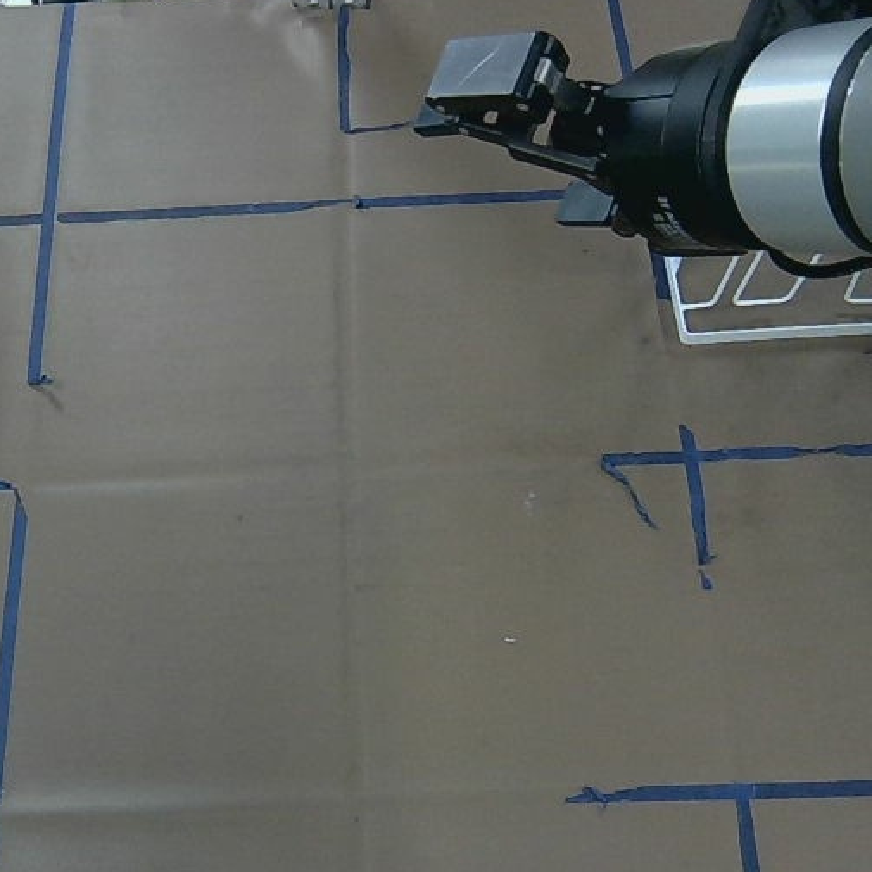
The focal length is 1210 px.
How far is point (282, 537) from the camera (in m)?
0.867
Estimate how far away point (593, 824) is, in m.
0.773
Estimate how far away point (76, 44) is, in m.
1.078
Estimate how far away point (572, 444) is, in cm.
88.4
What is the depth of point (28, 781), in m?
0.804
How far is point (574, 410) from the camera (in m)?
0.898
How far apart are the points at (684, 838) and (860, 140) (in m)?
0.529
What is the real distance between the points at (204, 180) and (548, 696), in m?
0.506
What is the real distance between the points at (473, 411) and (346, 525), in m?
0.132
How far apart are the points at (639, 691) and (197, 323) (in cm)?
43.3
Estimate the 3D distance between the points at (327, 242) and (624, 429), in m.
0.279
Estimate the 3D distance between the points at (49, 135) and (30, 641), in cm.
45.3
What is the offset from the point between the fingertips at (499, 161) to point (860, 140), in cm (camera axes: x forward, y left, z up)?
-21.2, -7.6, -5.2
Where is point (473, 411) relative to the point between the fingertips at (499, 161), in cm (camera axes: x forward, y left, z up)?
33.4, -2.9, -9.6
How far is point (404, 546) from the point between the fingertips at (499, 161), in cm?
35.4
